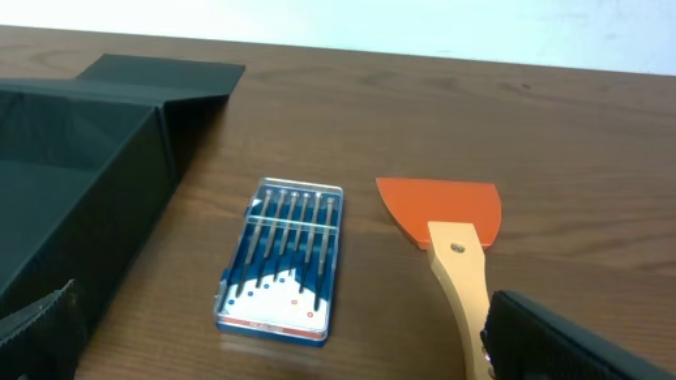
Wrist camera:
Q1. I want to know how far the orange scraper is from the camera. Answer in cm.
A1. 33.8

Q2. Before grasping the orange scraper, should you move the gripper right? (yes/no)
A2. Yes.

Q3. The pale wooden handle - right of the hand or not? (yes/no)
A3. Yes.

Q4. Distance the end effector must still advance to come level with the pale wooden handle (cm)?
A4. 17.1

